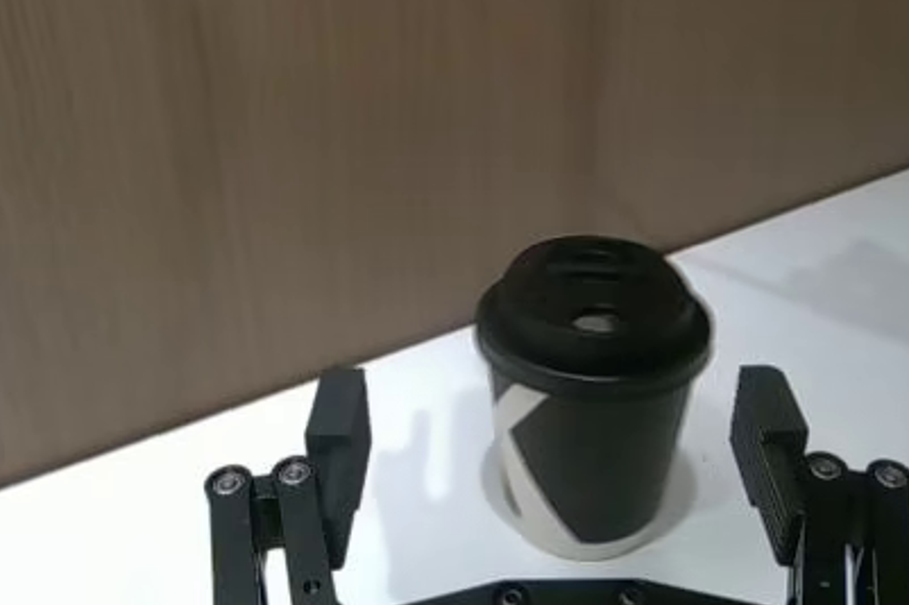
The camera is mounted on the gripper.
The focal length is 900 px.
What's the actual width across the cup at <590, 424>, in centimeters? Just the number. 7.6
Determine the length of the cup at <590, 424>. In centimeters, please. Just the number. 11.5
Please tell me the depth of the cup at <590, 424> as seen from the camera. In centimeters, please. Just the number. 30.5
